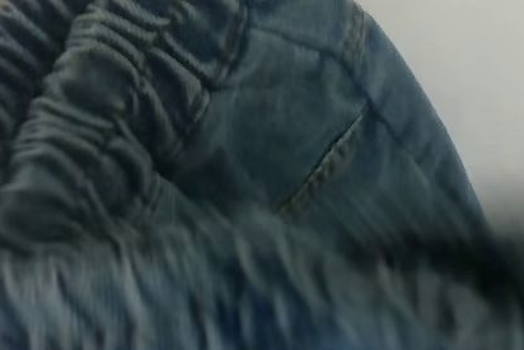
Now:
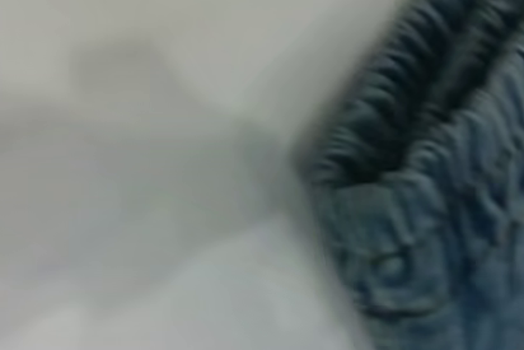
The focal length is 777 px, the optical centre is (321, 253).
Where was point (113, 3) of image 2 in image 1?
out of view
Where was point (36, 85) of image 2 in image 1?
out of view
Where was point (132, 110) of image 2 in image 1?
out of view
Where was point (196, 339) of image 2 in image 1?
out of view
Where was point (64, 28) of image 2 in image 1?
out of view
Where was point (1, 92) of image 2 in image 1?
out of view
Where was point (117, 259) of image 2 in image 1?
out of view
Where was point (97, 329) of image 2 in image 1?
out of view
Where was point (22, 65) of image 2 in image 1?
out of view
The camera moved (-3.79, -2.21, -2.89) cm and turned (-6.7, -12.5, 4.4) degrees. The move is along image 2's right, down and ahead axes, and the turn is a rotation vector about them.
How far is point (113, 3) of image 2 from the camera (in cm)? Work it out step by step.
In image 1: out of view, so can't triangulate
Depth: about 15.6 cm
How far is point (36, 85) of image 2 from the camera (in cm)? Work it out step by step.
In image 1: out of view, so can't triangulate
Depth: about 15.0 cm
